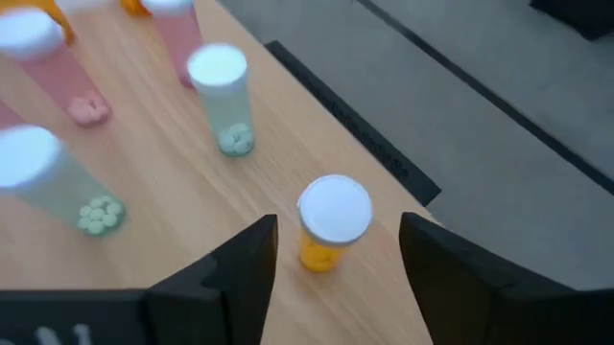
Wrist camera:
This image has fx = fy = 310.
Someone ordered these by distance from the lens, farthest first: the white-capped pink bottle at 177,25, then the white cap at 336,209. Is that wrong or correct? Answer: Correct.
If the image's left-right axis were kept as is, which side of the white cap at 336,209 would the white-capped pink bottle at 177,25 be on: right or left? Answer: Left.
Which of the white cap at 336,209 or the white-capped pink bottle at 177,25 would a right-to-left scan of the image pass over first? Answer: The white cap.
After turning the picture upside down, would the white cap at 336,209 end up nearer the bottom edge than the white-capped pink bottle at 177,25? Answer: No.
